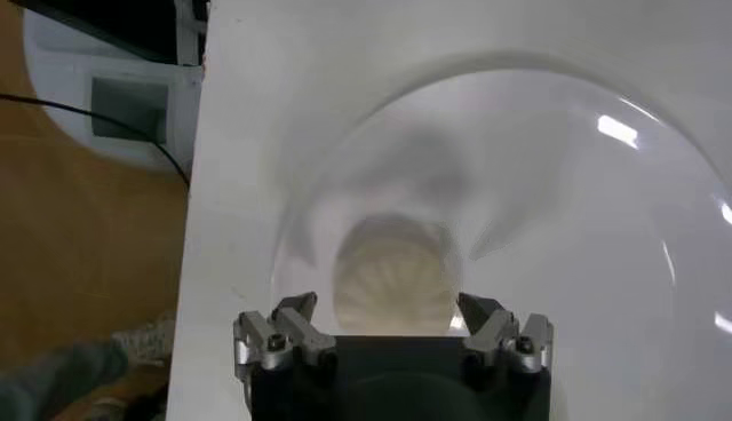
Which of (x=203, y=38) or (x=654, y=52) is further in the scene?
(x=203, y=38)

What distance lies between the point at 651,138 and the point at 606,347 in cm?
14.5

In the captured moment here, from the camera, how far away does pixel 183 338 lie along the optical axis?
27.3cm

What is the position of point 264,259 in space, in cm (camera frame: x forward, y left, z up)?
(27.1, 7.6, -3.4)

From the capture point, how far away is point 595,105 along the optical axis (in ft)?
0.80

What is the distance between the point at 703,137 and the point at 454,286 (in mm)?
202

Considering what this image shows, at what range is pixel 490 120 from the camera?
0.25 m

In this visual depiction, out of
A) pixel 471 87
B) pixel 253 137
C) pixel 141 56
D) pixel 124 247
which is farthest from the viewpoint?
pixel 124 247

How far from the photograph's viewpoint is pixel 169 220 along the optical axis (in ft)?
3.52

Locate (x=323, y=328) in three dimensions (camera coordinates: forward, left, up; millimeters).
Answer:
(261, 33, -81)

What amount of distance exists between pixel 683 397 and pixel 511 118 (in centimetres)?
22.7

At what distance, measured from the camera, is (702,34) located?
25.9cm

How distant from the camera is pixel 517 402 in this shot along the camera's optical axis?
5.24 inches

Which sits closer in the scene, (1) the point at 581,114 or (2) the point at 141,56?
(1) the point at 581,114

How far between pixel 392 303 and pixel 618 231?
168 millimetres

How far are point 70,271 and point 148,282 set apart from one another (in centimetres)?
23.5

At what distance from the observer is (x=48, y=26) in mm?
772

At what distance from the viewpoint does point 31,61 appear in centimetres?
78.0

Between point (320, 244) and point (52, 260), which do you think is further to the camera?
point (52, 260)

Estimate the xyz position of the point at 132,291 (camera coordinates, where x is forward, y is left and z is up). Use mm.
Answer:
(1078, 691, -229)

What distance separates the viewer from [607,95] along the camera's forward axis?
9.51 inches

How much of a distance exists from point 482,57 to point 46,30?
946mm

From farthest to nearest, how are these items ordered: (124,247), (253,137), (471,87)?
(124,247)
(253,137)
(471,87)
